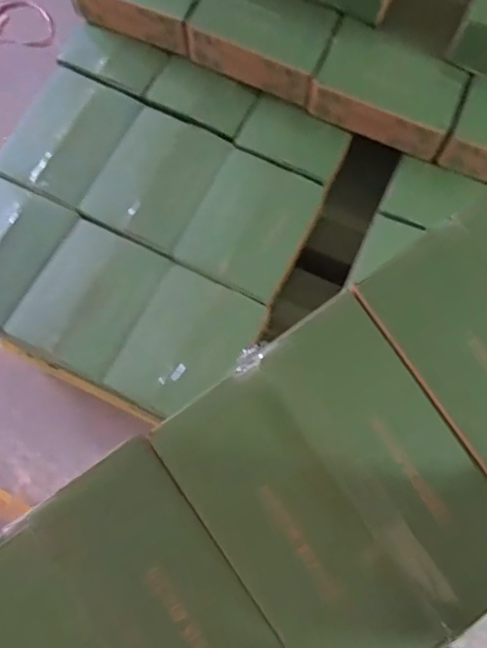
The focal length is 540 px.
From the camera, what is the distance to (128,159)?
1037 mm

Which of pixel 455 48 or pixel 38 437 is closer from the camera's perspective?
pixel 455 48

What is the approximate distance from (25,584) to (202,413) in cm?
16.6

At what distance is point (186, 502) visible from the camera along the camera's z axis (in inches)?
15.31

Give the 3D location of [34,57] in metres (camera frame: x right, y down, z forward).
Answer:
(-0.662, -0.846, 1.746)

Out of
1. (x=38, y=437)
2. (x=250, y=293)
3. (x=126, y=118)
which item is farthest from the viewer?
(x=38, y=437)

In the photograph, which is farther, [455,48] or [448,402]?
[455,48]

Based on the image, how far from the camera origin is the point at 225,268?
983 mm

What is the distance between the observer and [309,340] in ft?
1.34

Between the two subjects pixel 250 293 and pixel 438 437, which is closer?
pixel 438 437

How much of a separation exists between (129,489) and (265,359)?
13.5 cm

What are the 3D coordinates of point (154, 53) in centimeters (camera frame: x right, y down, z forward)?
(-18.2, -55.7, 112.5)

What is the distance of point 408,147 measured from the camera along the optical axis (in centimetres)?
101.2

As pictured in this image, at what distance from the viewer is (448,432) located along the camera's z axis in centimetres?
40.2

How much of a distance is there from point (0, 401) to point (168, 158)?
0.75 m

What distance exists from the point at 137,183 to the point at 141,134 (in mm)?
105

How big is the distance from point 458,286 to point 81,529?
32.9 centimetres

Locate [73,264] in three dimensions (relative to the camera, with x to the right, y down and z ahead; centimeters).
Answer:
(-31.1, -10.9, 99.5)

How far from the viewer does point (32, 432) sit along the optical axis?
4.327 feet

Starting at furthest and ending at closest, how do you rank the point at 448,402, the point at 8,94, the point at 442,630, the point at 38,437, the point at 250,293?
the point at 8,94, the point at 38,437, the point at 250,293, the point at 448,402, the point at 442,630

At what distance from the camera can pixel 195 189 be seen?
1.00 metres

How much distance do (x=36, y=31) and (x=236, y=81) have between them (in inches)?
39.98

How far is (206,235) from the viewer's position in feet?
3.24
